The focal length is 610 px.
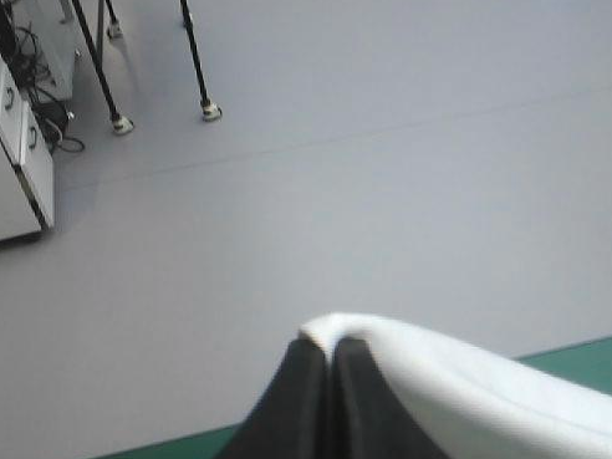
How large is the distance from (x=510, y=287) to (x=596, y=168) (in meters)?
0.497

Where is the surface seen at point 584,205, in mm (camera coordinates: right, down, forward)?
(660, -56, 1445)

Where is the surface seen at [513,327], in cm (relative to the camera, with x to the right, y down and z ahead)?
(40.6, 19.3, 119.8)

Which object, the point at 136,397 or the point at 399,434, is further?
the point at 136,397

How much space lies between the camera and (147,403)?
3.940 feet

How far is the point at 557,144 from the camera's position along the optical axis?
163.7 centimetres

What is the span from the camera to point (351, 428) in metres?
0.085

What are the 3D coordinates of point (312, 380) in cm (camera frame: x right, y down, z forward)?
(0.1, 2.4, 9.7)

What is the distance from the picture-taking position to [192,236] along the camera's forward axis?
60.53 inches

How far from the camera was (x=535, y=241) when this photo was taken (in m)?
1.371

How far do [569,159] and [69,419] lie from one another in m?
1.313

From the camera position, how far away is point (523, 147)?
164.0cm

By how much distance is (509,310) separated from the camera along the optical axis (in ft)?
4.048

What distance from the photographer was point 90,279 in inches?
58.21

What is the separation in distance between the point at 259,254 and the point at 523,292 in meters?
0.597

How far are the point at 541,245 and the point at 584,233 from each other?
10.8cm

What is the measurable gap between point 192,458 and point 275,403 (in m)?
0.519

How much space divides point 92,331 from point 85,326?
2.5cm

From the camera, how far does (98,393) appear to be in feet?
4.054
